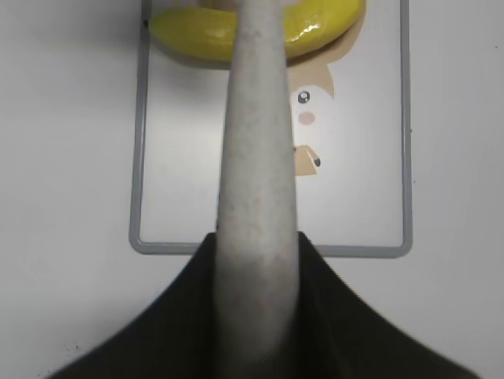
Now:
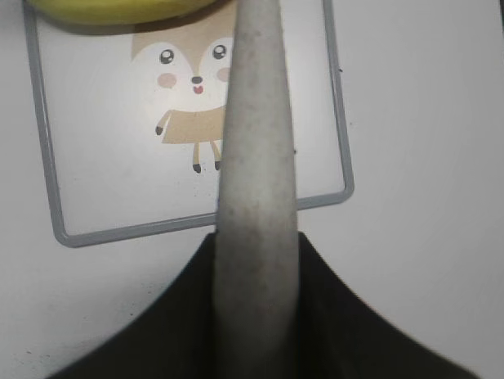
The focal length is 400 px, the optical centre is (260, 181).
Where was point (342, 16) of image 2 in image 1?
[420, 85]
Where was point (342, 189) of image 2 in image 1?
[400, 244]
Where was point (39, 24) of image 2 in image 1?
[152, 52]
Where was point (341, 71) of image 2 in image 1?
[411, 131]
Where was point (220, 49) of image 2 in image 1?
[305, 95]
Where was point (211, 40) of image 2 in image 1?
[297, 86]
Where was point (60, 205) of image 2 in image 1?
[139, 212]
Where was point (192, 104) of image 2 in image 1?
hidden
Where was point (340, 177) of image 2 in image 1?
[398, 231]
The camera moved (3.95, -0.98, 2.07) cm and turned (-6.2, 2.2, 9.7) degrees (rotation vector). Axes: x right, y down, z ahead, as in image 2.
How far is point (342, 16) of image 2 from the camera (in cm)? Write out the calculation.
Match in image 1: (420, 85)
Lens distortion: small
Without the rotation = (420, 85) rotated by (6.2, -2.2, -9.7) degrees = (385, 14)
Disparity in x = 385 - 342 = 43 px
Pixels from centre = 385 - 260 = 125 px
Depth = (focal length * move right - pixels from centre * move ahead) / disparity = (400 * 3.95 - 125 * 2.07) / 43 = (1580 - 258.75) / 43 = 1321.25 / 43 = 30.7 cm
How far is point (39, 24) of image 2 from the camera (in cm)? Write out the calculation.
Match in image 1: (152, 52)
Lens distortion: small
Without the rotation = (152, 52) rotated by (6.2, -2.2, -9.7) degrees = (106, 23)
Disparity in x = 106 - 39 = 67 px
Pixels from centre = 106 - 260 = -154 px
Depth = (focal length * move right - pixels from centre * move ahead) / disparity = (400 * 3.95 - (-154) * 2.07) / 67 = (1580 - (-318.78)) / 67 = 1898.78 / 67 = 28.3 cm
